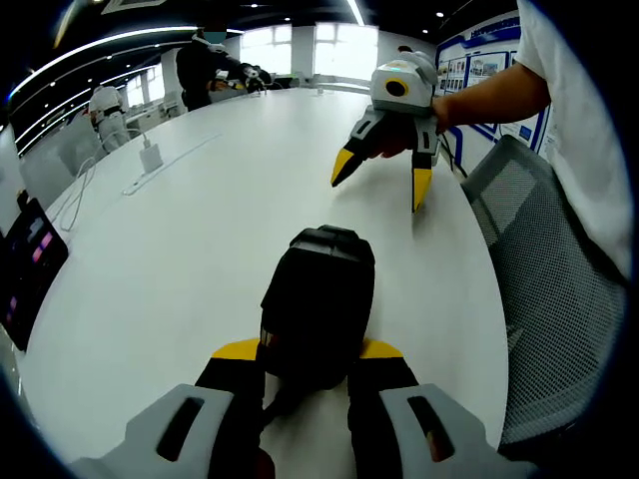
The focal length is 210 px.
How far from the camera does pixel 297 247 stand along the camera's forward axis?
0.275 feet

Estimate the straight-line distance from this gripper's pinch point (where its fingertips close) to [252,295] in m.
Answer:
0.076

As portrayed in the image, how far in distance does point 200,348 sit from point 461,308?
23.5cm

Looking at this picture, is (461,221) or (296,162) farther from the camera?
(296,162)

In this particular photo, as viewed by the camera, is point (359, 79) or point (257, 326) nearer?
point (257, 326)

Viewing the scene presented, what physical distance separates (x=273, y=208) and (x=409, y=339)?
0.667 feet

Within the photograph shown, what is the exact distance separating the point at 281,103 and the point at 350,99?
49.9 cm

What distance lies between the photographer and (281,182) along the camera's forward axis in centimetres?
29.4

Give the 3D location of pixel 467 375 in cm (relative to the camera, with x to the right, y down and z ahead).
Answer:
(13.0, 11.3, 11.3)

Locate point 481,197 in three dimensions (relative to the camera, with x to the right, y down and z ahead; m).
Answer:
(0.320, -0.085, 0.299)

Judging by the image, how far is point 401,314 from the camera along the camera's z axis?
0.158 meters

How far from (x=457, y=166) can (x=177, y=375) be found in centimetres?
327.5

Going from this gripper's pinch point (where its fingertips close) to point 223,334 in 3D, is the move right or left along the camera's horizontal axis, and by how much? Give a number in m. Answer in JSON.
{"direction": "left", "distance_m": 0.072}

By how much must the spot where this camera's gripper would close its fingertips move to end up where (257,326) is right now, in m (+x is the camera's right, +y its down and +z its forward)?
(-0.047, 0.006, 0.032)

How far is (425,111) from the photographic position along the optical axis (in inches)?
7.40

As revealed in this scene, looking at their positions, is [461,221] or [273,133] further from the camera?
[273,133]

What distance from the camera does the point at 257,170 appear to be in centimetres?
31.9

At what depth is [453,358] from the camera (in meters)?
0.127

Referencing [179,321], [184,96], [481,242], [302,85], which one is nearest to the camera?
[179,321]

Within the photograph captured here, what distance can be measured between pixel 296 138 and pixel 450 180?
1.149 ft

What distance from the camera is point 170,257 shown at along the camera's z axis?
7.30 inches

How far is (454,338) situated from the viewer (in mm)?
140

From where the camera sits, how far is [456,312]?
0.159 m

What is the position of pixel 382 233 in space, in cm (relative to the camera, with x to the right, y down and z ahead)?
(7.9, -1.0, 23.0)

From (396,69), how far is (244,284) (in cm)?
27.7

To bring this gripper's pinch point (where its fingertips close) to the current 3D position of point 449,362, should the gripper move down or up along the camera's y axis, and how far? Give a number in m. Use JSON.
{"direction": "down", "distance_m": 0.041}

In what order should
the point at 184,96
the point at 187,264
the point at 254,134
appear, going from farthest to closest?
the point at 184,96, the point at 254,134, the point at 187,264
